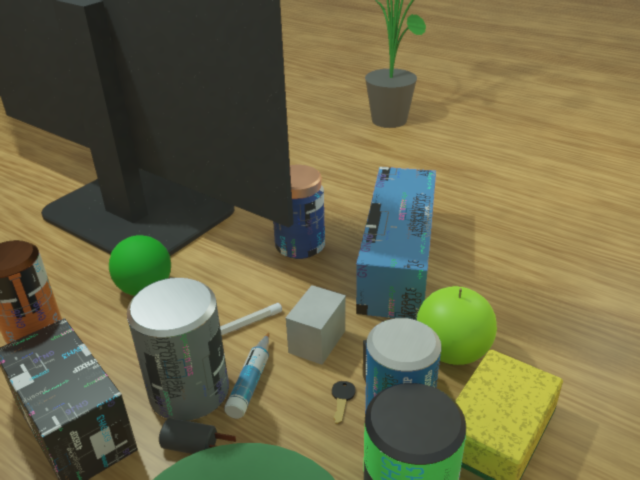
Q1. How far does the camera sit from the box located at 396,244? Round it. Reply in plain English.
A1. Close to 67 centimetres.

Q2. Along the viewing direction, how far away is the marker located at 248,379? Round it. Reply in plain English.
A2. Roughly 59 centimetres.

Q3. Tell me how far into the scene the monitor located at 155,110 sits, measured from the camera. Round it. Reply in plain English.
A3. I'd say 73 centimetres.

Q4. dist the spot at 410,279 to the spot at 48,465? Round it. Reply in plain English.
A4. Estimated: 37 centimetres.

Q5. Estimate how far from the lens the spot at 48,465 is. Round it. Reply in plain English.
A5. Close to 54 centimetres.

Q6. What's the z-distance of the key located at 342,397 from the camera? Round it. Reply in plain English.
A6. The camera is 59 centimetres from the key located at 342,397.

